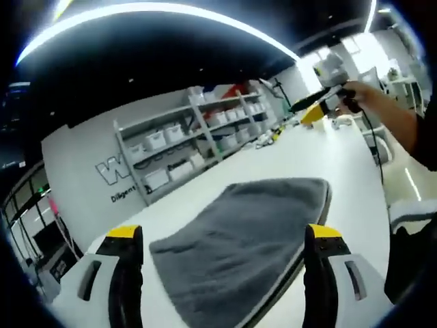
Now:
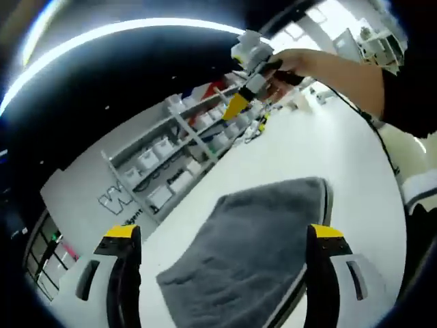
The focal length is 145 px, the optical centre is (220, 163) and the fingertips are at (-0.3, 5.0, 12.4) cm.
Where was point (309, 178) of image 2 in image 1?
[315, 178]
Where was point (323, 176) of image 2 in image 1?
[327, 179]
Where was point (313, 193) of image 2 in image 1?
[317, 188]
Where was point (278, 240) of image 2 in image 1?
[284, 220]
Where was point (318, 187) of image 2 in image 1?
[322, 185]
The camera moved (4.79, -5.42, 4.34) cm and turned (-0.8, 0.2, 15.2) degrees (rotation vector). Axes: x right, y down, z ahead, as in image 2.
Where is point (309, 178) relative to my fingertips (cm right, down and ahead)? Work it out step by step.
Same point in image 1: (315, 178)
Lens distortion: too large to triangulate
Depth by eye: about 22.5 cm
Right of the camera: about 16.0 cm
Down from the camera: about 2.6 cm
Offset = (right, down, depth) - fingertips = (16.0, 2.6, 22.5) - (-0.3, 5.0, 12.4) = (16.3, -2.4, 10.1) cm
Between the fingers? no
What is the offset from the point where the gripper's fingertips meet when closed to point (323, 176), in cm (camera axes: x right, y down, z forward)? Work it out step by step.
Same point in image 1: (327, 179)
Lens distortion: too large to triangulate
Depth by eye: about 23.0 cm
Right of the camera: about 19.9 cm
Down from the camera: about 2.5 cm
Offset = (right, down, depth) - fingertips = (19.9, 2.5, 23.0) - (-0.3, 5.0, 12.4) = (20.2, -2.5, 10.6) cm
Between the fingers? no
